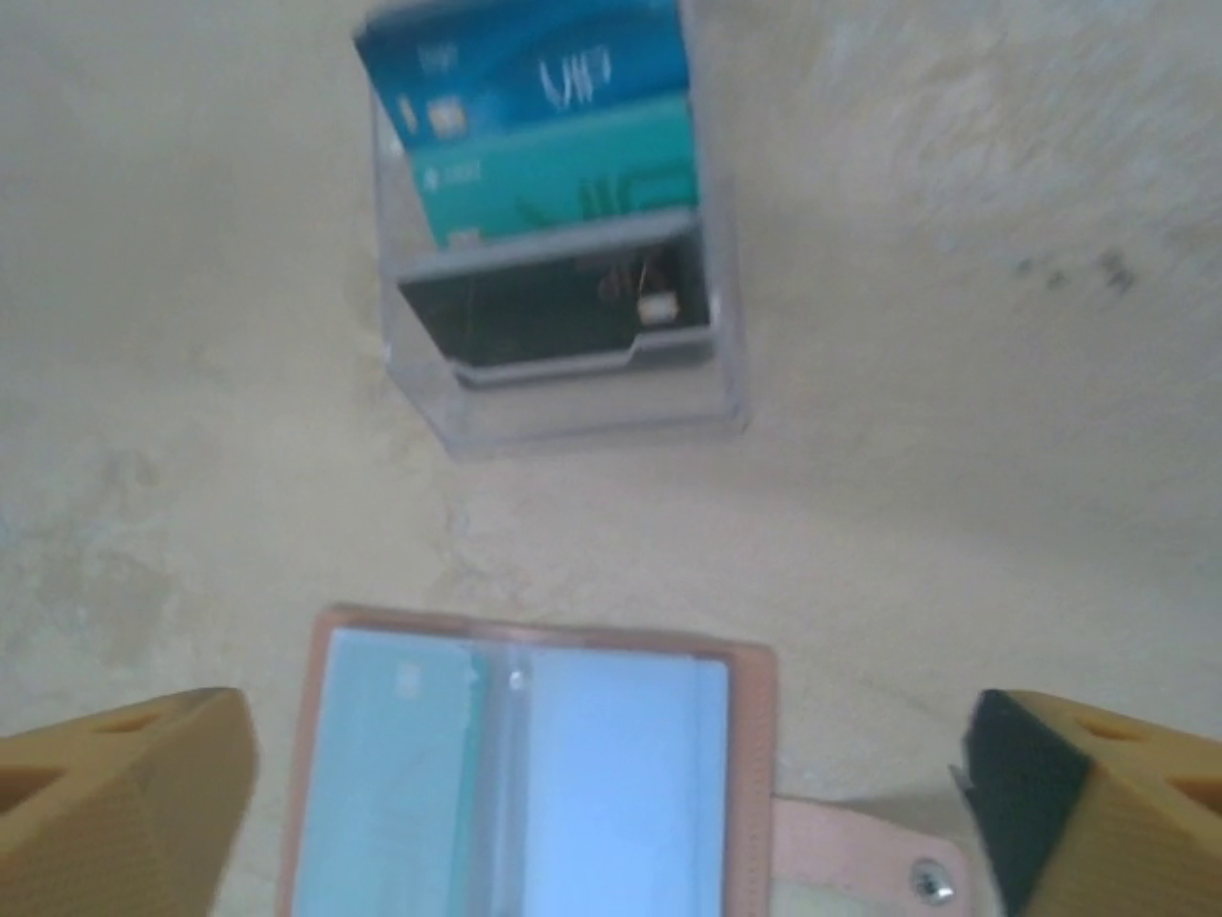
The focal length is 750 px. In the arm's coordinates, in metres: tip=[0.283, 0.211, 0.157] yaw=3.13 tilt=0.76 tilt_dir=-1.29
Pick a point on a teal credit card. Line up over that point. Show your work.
Teal credit card: at (621, 161)
Where the gripper would land: (742, 680)
Error right in the image ≈ -0.021 m
Error up in the image ≈ 0.145 m
Image right, in the arm's axes = (cos(yaw), sin(yaw)) = (cos(3.13), sin(3.13)) = (-1.000, 0.012)
Image up, in the arm's axes = (-sin(yaw), cos(yaw)) = (-0.012, -1.000)
Move = error right · image right + error up · image up = -0.021 · (-1.000, 0.012) + 0.145 · (-0.012, -1.000) = (0.019, -0.145) m
Goal = tip + move = (0.283, 0.211) + (0.019, -0.145) = (0.302, 0.066) m
Length of the move = √(0.019² + (-0.145)²) = 0.146 m
Lined up already (within 0.02 m)? 0.146 ≥ 0.02, so no
